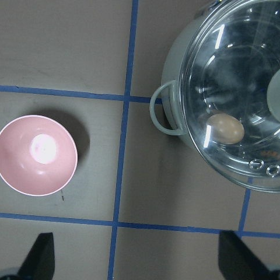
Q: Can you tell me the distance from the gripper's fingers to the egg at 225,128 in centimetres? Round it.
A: About 29 centimeters.
